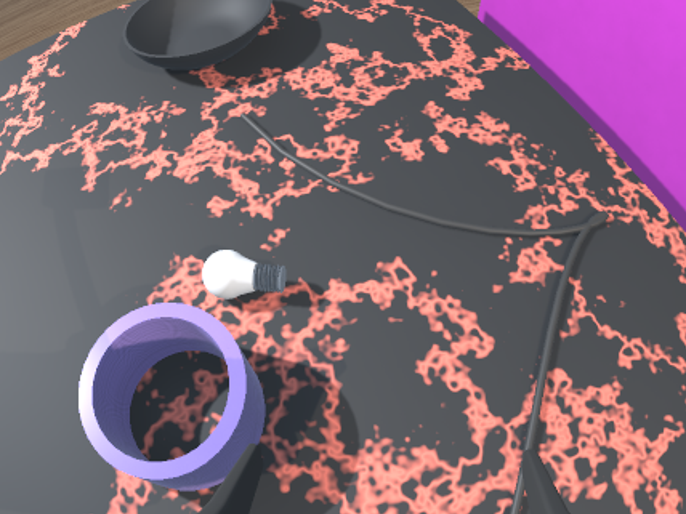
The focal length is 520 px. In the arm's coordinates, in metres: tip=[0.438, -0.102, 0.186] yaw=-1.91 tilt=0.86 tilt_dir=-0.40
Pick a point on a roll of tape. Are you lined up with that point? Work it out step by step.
Roll of tape: at (130, 364)
Spot straight below the gripper: (384, 490)
Gap right in the picture ~ -0.148 m
Gap up in the picture ~ 0.055 m
Picture right, in the arm's axes = (cos(yaw), sin(yaw)) = (cos(-1.91), sin(-1.91)) = (-0.333, -0.943)
Picture up, in the arm's axes = (-sin(yaw), cos(yaw)) = (0.943, -0.333)
Move = gap right * picture right + gap up * picture up = -0.148 * (-0.333, -0.943) + 0.055 * (0.943, -0.333) = (0.101, 0.121) m
Goal = tip + move = (0.438, -0.102) + (0.101, 0.121) = (0.539, 0.019) m
Distance to move = sqrt(0.101**2 + 0.121**2) = 0.158 m
Lined up (within 0.02 m)? 0.158 >= 0.02, so no
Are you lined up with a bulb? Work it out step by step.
Bulb: at (239, 276)
Spot straight below the gripper: (384, 490)
Gap right in the picture ~ -0.089 m
Gap up in the picture ~ 0.113 m
Picture right, in the arm's axes = (cos(yaw), sin(yaw)) = (cos(-1.91), sin(-1.91)) = (-0.333, -0.943)
Picture up, in the arm's axes = (-sin(yaw), cos(yaw)) = (0.943, -0.333)
Move = gap right * picture right + gap up * picture up = -0.089 * (-0.333, -0.943) + 0.113 * (0.943, -0.333) = (0.136, 0.046) m
Goal = tip + move = (0.438, -0.102) + (0.136, 0.046) = (0.574, -0.056) m
Distance to move = sqrt(0.136**2 + 0.046**2) = 0.144 m
Lined up (within 0.02 m)? 0.144 >= 0.02, so no
